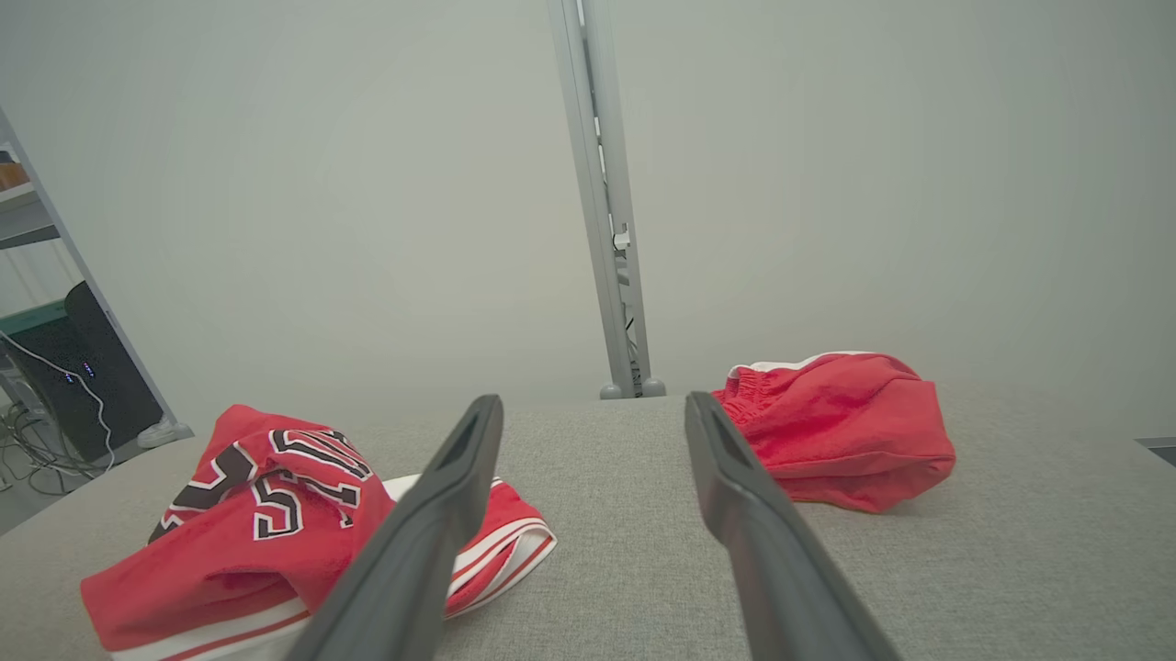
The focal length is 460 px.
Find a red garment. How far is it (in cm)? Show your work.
Pixel: (834, 414)
Endpoints: (825, 355), (845, 507)
Apparent span = √((845 − 825)² + (507 − 355)²) = 153 px
True span ≈ 10.2 cm
Depth = focal length × true span ÷ apparent span = 460 × 10.2 ÷ 153 = 30.7 cm
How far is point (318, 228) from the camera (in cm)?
71.7
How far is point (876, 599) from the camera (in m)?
0.214
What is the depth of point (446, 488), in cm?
7.4
